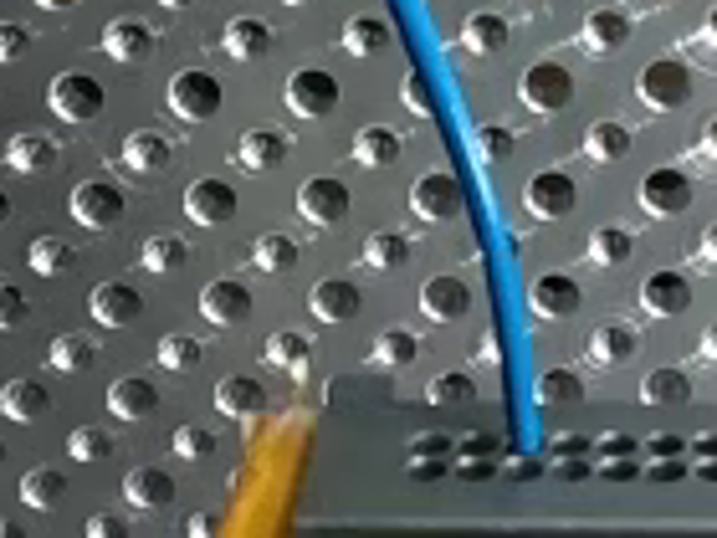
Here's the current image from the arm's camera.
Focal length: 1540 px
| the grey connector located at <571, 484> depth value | 11.7 cm |
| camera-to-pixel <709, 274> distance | 27.1 cm |
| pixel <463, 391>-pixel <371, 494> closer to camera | Pixel <371, 494> |
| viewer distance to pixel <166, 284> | 28.6 cm |
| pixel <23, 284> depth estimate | 28.9 cm |
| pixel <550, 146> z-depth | 26.4 cm |
